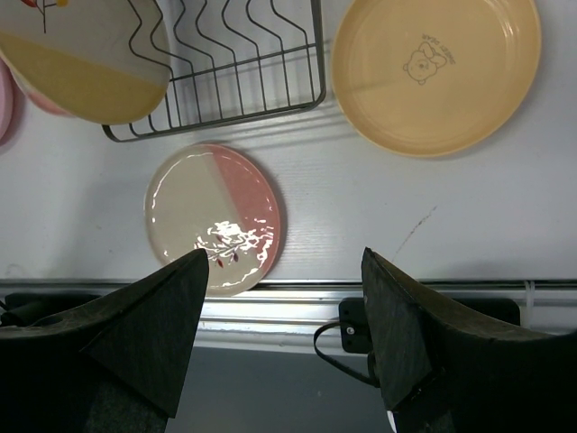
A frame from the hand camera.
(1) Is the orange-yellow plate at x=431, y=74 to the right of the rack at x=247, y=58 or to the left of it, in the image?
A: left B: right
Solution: B
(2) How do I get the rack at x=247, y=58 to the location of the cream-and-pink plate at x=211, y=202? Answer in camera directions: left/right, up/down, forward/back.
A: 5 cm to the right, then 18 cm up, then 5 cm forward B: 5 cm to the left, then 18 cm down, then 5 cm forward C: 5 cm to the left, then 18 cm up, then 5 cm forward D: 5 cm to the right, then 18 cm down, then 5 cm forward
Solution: B
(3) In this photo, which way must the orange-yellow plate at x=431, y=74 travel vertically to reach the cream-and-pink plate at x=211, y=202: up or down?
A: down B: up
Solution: A
